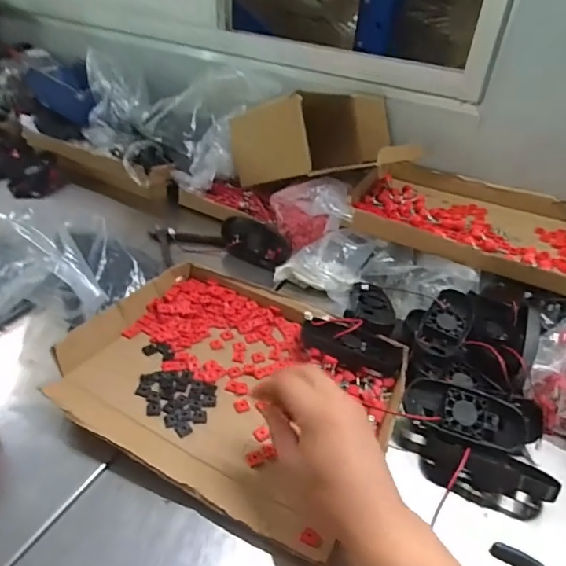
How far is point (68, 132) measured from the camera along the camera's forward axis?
0.940 meters

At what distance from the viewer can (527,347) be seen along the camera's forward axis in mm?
519

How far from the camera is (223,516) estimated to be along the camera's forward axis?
391 mm

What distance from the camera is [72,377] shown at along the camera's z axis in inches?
18.82

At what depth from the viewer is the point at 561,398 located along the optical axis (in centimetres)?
48.4

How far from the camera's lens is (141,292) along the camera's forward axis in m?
0.574

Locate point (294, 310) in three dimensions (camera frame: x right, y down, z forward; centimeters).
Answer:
(1.4, 3.4, 59.7)

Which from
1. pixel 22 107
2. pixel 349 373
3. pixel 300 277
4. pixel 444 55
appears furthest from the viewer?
pixel 444 55

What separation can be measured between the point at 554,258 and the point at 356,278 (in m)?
0.265

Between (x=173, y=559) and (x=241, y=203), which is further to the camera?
(x=241, y=203)

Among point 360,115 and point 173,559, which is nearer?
point 173,559

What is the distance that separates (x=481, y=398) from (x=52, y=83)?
908mm

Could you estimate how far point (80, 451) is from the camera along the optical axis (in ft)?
1.407

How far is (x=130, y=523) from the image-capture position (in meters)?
0.388

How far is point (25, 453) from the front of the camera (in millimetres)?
431

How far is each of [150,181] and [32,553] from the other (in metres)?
0.579

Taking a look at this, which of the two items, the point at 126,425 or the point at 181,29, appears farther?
the point at 181,29

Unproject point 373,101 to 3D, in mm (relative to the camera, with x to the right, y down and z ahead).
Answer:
(152, -305, 791)

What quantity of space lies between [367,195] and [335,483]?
0.513 m

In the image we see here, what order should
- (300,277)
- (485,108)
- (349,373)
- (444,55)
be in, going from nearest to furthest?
1. (349,373)
2. (300,277)
3. (485,108)
4. (444,55)

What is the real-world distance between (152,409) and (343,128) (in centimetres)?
58.3

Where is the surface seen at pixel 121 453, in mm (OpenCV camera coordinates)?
(-148, 156, 430)

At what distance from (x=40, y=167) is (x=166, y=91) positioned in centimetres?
33.1
